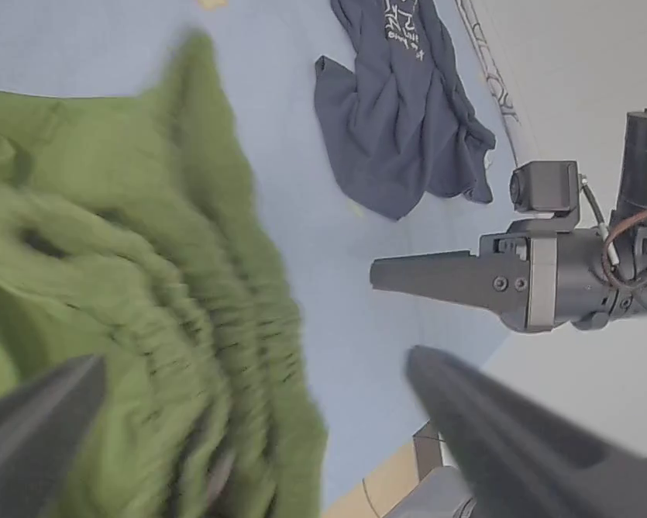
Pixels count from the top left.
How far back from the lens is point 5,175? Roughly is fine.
0.18 m.
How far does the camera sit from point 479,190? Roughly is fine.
0.58 m.
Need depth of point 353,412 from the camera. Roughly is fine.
0.36 m.
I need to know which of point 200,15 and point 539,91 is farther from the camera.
Point 539,91.
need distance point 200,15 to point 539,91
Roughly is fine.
0.70 m.
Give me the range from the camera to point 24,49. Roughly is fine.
0.18 m.
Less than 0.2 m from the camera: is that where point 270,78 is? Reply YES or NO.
NO.
